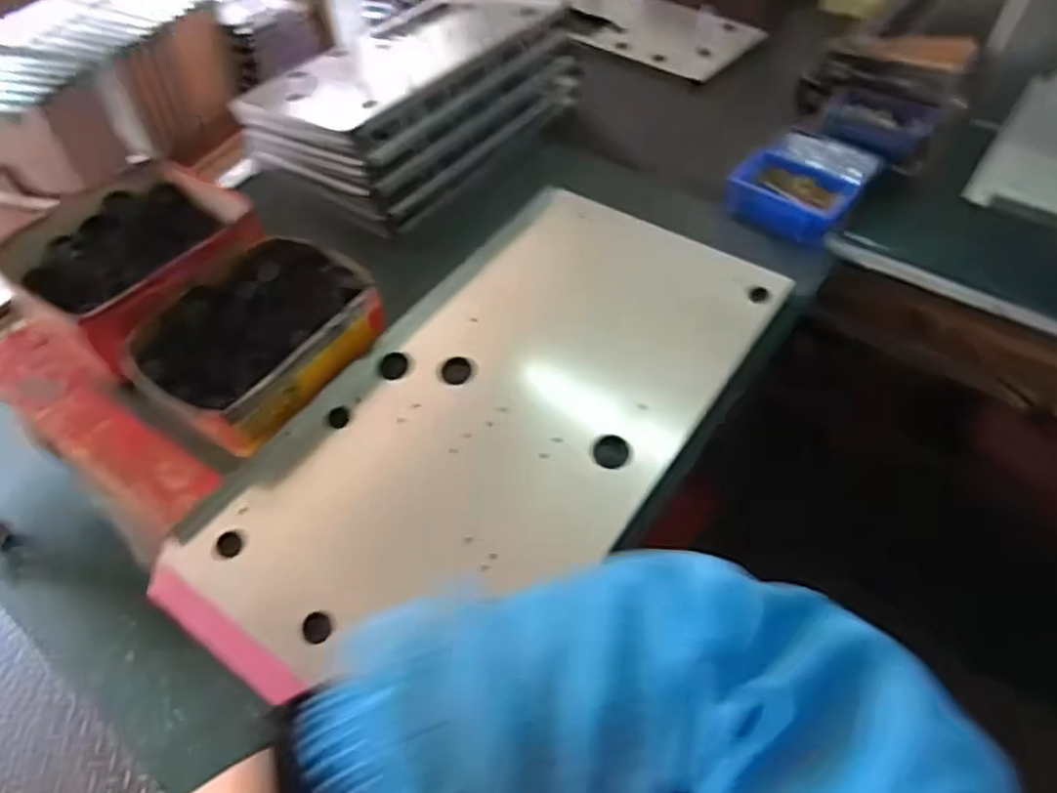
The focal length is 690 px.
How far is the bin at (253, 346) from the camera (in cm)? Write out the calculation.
Opposite edges: (167, 413), (345, 255)
True size ≈ 27.4 cm
Size in the image = √((345 - 167)² + (413 - 255)²) = 238 px
Depth = focal length · true size / size in the image = 690 · 27.4 / 238 = 79.4 cm
